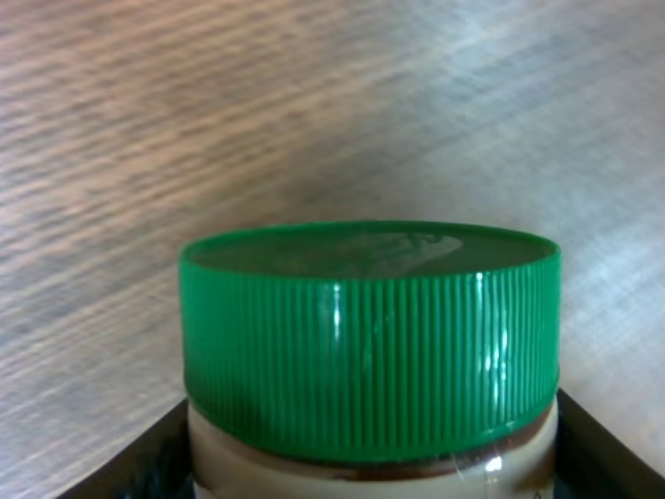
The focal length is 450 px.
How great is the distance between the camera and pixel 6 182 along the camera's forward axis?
0.108 meters

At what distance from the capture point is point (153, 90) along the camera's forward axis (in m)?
0.112

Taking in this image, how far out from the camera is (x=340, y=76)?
125 millimetres

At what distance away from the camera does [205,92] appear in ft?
0.379

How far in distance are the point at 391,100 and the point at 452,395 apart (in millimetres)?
96

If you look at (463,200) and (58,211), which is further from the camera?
(463,200)

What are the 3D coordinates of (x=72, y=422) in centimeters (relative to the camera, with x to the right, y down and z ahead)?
(-7.0, 4.7, 13.0)

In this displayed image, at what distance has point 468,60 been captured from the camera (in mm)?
135

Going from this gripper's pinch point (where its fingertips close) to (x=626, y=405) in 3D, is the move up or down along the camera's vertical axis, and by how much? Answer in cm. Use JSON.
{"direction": "down", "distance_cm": 5.0}

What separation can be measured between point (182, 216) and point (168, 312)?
0.027 m

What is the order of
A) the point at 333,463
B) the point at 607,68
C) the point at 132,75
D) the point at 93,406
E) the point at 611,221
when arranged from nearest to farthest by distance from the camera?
the point at 333,463
the point at 132,75
the point at 93,406
the point at 607,68
the point at 611,221

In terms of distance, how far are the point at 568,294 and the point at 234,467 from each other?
6.43 inches

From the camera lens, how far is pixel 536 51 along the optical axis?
142 mm

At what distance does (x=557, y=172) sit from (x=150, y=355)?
0.150 m

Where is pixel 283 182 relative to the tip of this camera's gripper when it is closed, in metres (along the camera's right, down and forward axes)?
(-0.022, -0.053, 0.034)

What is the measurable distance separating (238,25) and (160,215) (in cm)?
5.1

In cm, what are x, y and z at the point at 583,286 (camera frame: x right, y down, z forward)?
(10.9, 1.6, 18.4)

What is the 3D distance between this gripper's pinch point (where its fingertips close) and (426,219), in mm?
73

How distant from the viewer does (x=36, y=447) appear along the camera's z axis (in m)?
0.129

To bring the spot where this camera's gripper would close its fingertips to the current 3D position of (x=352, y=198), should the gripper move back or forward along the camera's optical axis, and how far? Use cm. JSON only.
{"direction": "forward", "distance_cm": 4.2}

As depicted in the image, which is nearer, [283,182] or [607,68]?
[283,182]

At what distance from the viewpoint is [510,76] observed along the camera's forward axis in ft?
0.464

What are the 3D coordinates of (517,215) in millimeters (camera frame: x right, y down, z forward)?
(69, -13, 161)

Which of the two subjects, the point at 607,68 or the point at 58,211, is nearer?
the point at 58,211

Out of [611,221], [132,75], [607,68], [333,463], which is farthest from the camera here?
[611,221]

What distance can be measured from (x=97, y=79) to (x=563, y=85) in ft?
0.464

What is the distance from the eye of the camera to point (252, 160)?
124 mm
